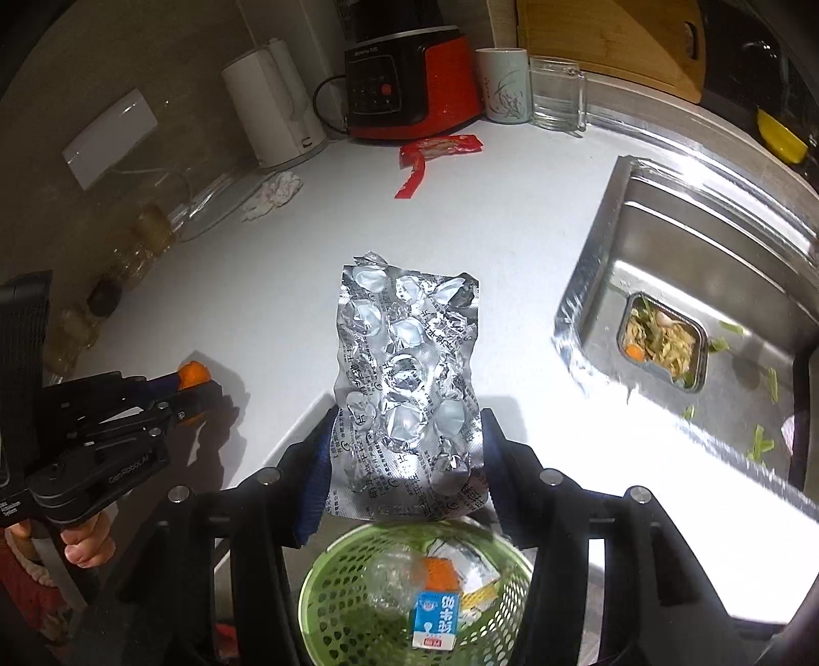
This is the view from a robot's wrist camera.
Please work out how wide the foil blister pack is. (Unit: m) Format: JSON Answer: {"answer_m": 0.057}
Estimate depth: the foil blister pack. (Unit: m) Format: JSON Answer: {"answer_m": 0.120}
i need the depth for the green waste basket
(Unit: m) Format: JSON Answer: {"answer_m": 0.279}
